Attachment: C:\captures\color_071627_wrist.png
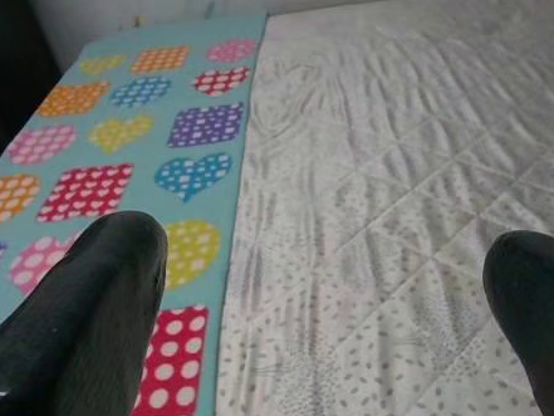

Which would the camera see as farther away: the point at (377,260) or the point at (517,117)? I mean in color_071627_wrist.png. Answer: The point at (517,117) is more distant.
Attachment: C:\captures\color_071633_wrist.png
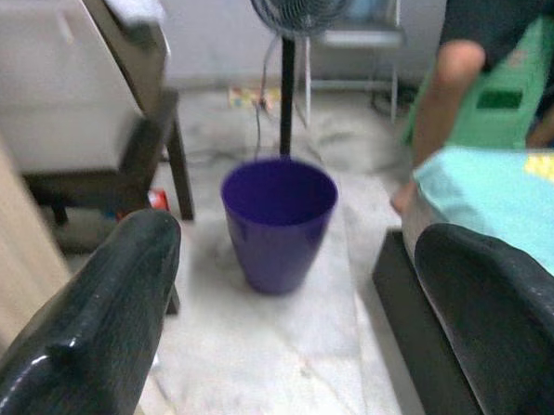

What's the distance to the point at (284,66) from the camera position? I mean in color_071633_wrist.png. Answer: Its depth is about 107.4 cm.
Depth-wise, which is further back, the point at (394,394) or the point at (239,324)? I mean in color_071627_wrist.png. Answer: That would be the point at (239,324).
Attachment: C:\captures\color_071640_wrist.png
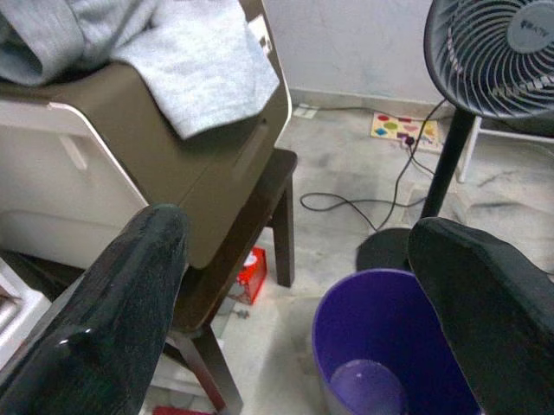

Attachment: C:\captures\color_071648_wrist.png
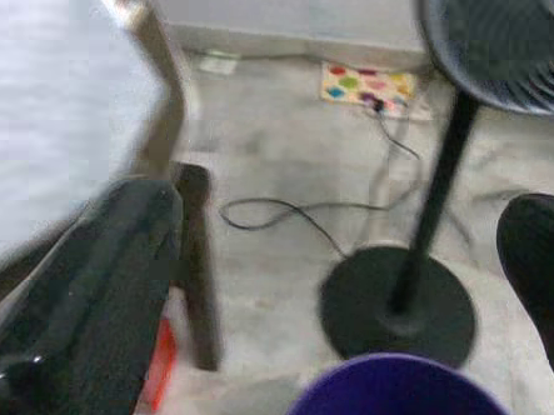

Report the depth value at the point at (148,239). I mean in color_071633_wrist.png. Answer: Roughly 8.1 cm.
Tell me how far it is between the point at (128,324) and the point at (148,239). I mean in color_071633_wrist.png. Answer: Best guess: 2.0 cm.
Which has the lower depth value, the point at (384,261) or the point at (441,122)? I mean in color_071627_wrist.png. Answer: The point at (384,261), I think.
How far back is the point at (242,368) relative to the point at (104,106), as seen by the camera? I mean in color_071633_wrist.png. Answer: The point at (242,368) is 25.2 cm farther back.
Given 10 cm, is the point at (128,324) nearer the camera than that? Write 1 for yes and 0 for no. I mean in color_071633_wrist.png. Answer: 1
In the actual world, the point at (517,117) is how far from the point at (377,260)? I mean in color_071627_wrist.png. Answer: They're about 38.6 cm apart.
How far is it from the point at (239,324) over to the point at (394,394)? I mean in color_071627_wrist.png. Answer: Around 18.8 cm, point to point.
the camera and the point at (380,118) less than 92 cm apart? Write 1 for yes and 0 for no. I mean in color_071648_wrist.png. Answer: 0
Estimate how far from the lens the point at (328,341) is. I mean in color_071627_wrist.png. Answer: The point at (328,341) sits about 52.8 cm away.
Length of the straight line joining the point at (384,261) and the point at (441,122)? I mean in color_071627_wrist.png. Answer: Around 33.0 cm.
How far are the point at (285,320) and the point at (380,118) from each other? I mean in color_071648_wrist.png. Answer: The distance is about 65.8 cm.
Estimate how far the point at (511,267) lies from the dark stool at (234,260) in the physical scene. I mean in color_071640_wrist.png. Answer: That's roughly 45.9 cm.
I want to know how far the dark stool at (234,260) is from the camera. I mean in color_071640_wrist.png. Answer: That's 50.9 cm.
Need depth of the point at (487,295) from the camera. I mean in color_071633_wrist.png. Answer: That's 7.3 cm.
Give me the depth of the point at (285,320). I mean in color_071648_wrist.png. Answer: It's roughly 93.2 cm from the lens.
